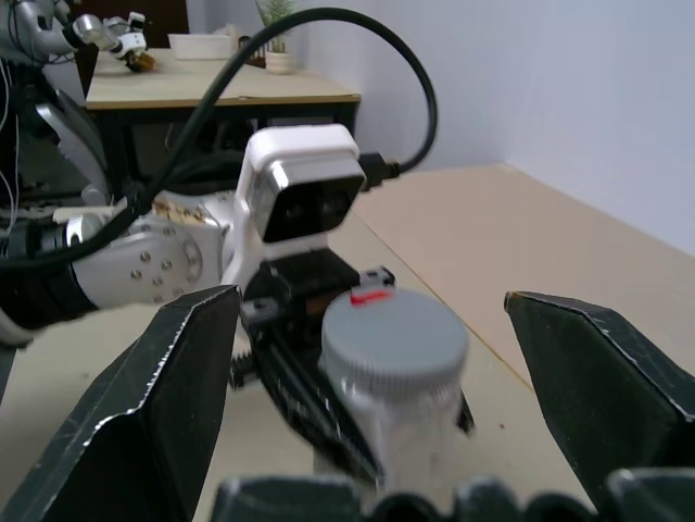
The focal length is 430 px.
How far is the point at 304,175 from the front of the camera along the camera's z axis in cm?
16.0

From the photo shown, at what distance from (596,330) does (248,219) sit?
0.14 meters

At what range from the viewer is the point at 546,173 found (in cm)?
81.0

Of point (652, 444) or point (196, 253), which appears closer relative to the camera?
point (652, 444)

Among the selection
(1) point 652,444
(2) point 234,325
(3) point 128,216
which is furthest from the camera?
(3) point 128,216

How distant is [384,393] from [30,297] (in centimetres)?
21.4

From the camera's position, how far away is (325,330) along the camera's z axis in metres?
0.15

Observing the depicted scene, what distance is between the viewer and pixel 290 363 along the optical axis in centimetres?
16.5

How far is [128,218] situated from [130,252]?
4.5cm

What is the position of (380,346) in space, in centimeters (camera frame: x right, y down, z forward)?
(1.2, 2.7, 13.4)

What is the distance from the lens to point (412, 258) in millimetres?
534

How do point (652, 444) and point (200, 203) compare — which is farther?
point (200, 203)

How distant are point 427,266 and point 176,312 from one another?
1.514 feet

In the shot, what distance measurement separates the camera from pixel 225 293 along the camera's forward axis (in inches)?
3.64

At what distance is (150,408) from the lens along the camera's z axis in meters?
0.06

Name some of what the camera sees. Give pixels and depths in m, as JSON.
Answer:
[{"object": "capped jar", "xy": [392, 375], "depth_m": 0.121}]

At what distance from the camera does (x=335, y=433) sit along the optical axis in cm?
13.1

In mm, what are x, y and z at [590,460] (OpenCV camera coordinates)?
(43, 35, 74)
